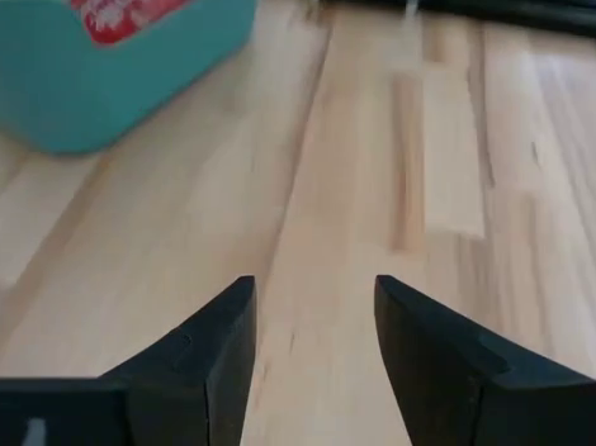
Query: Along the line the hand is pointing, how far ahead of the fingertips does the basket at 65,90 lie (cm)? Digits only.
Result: 15.3
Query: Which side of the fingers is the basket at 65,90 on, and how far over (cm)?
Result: left by 13.8
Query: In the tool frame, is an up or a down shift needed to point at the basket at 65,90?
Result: up
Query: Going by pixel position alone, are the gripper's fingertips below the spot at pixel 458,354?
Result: no
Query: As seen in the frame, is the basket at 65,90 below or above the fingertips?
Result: above
